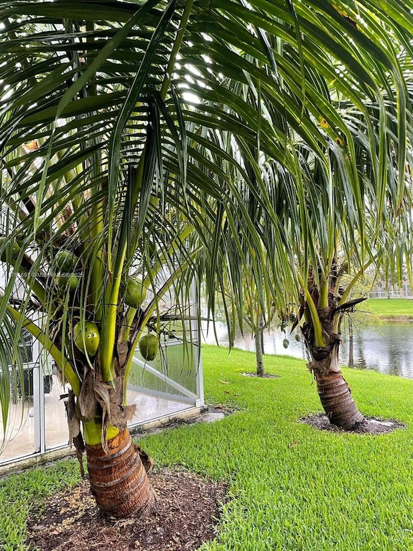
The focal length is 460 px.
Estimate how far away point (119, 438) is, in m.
3.09
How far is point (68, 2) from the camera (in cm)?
150.6
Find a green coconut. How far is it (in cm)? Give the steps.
Pixel: (86, 337)
Endpoints: (80, 322), (92, 355)
Span in pixels = sqrt((92 - 80)^2 + (355 - 322)^2) = 35 px
True span: about 22.0 cm
Depth = focal length * true span / span in pixels = 460 * 22.0 / 35 = 289.1 cm
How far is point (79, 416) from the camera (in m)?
3.04
